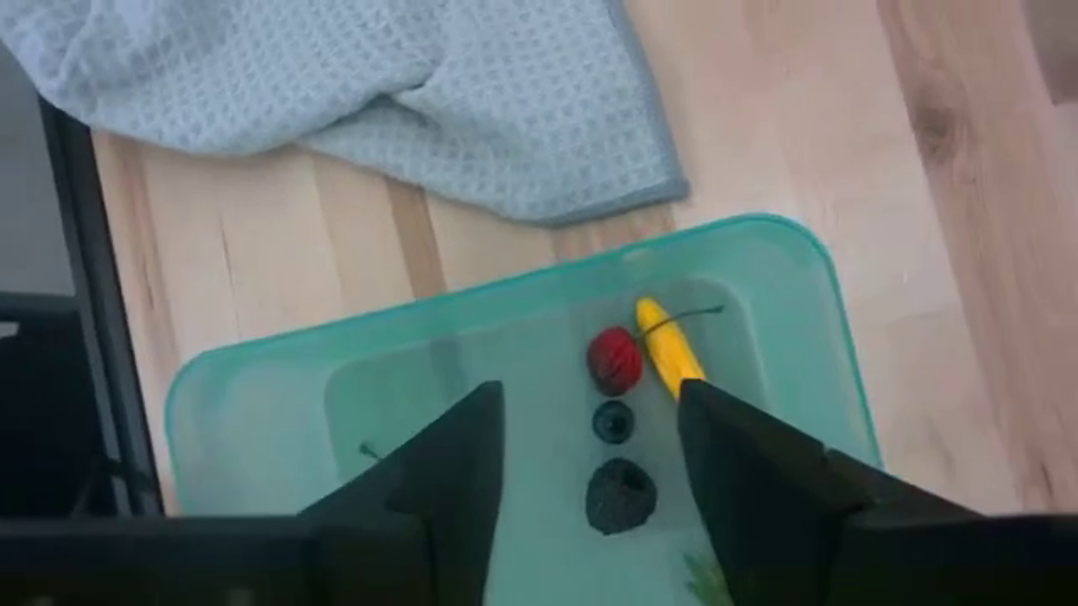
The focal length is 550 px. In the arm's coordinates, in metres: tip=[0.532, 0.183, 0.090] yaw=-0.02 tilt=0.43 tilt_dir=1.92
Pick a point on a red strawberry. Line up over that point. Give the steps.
Red strawberry: at (615, 357)
Going straight down, the gripper lands at: (609, 369)
Error right in the picture ≈ 0.002 m
Error up in the picture ≈ 0.004 m
Picture right, in the arm's axes = (cos(yaw), sin(yaw)) = (cos(-0.02), sin(-0.02)) = (1.000, -0.020)
Picture up, in the arm's axes = (-sin(yaw), cos(yaw)) = (0.020, 1.000)
Move = error right × picture right + error up × picture up = 0.002 × (1.000, -0.020) + 0.004 × (0.020, 1.000) = (0.002, 0.004) m
Goal = tip + move = (0.532, 0.183) + (0.002, 0.004) = (0.534, 0.187) m
Distance to move = √(0.002² + 0.004²) = 0.004 m
Lined up before moving (within 0.02 m)? 0.004 < 0.02, so yes
